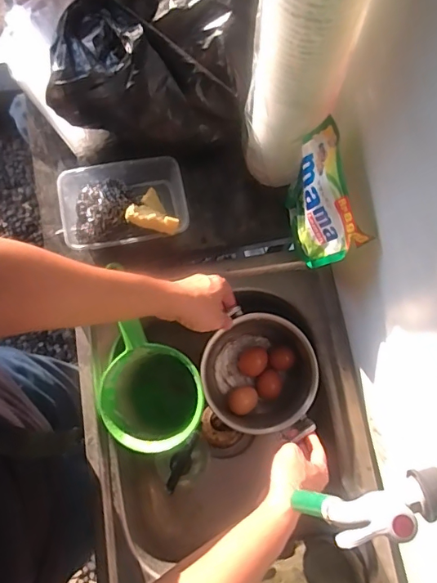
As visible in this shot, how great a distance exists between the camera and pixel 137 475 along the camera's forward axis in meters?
0.712

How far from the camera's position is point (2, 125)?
1.437m

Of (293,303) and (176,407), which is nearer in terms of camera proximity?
(293,303)

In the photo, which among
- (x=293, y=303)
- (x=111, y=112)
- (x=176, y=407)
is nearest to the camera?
(x=111, y=112)

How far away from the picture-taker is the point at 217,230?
0.691 metres

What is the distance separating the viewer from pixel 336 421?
0.677m

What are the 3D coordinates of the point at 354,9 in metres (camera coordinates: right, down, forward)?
(0.114, -0.237, 0.390)

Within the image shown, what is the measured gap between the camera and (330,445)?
67.5 centimetres

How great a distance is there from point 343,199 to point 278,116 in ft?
0.420

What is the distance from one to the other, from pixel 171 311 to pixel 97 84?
321 mm

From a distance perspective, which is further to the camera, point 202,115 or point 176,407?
point 176,407

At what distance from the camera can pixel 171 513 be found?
27.91 inches

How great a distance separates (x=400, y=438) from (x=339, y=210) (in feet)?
1.040

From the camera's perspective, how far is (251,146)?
2.099 feet

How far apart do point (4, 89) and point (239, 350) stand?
3.846ft

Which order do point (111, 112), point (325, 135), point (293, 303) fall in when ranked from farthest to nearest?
point (293, 303) → point (111, 112) → point (325, 135)

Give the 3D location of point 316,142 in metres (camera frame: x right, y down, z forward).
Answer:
(0.114, -0.173, 0.540)

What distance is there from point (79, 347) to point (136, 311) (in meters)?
0.222

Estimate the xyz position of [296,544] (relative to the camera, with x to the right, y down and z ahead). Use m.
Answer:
(0.112, 0.362, 0.671)

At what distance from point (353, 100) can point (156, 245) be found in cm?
33.2

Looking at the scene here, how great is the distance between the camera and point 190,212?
2.290 ft

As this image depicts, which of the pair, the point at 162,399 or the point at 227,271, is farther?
the point at 162,399

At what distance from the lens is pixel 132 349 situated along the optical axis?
0.654m
